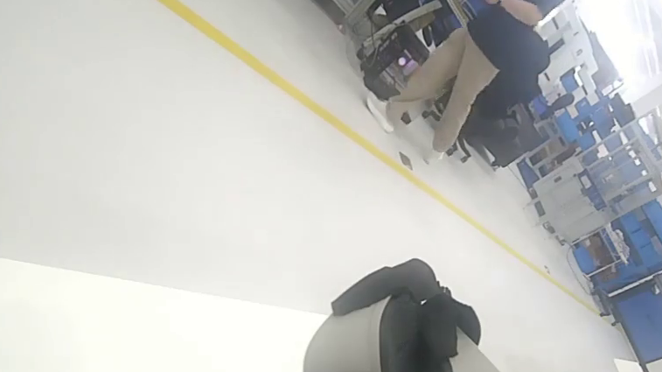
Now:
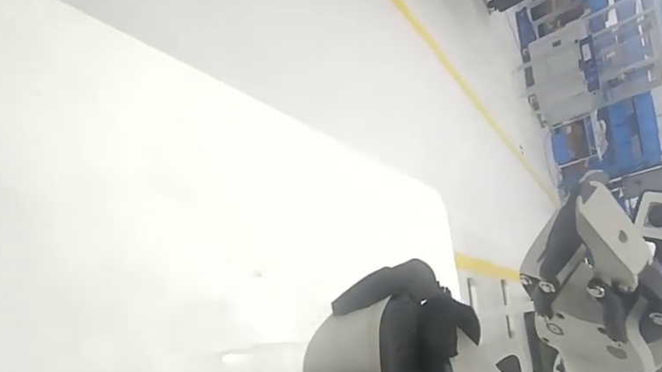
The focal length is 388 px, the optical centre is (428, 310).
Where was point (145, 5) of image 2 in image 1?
[234, 235]
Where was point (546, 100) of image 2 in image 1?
[559, 224]
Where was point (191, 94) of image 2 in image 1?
[283, 330]
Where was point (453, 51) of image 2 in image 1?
[469, 205]
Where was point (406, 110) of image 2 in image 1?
[436, 261]
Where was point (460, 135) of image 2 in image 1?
[487, 269]
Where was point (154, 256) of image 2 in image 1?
out of view
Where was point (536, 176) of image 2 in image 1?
[567, 288]
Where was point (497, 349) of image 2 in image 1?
out of view
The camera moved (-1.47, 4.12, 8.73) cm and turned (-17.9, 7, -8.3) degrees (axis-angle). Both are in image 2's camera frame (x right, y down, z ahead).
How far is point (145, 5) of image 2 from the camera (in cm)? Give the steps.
Match in image 1: (234, 235)
Lens distortion: small
With the camera's turn undone = (234, 235) rotated by (17.9, -7, 8.3) degrees = (163, 45)
Shift in y = 45 - 5 = 40 px
Pixels from centre = 45 - 310 = -265 px
Depth = (focal length * move down - pixels from centre * move ahead) / shift = (388 * 4.12 - (-265) * 8.73) / 40 = (1598.56 - (-2313.45)) / 40 = 3912.01 / 40 = 97.8 cm
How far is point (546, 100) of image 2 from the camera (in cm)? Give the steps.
Match in image 1: (559, 224)
Lens distortion: small
With the camera's turn undone = (559, 224) rotated by (17.9, -7, 8.3) degrees = (541, 108)
Shift in y = 108 - 100 = 8 px, too small to triangulate
Depth by eye ≈ 516.6 cm
